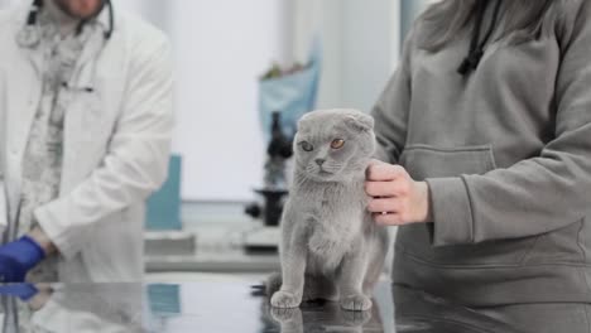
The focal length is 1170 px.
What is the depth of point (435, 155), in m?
2.33
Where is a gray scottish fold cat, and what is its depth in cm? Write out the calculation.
Pixel: (331, 216)
Endpoints: (326, 299), (336, 110)
Span in pixels = √((336 − 326)² + (299 − 110)²) = 189 px
Physical span ≈ 33.0 cm
Distance = focal length × physical span / span in pixels = 1170 × 33.0 / 189 = 204.3 cm
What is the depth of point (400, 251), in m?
2.46
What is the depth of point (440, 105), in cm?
235.4
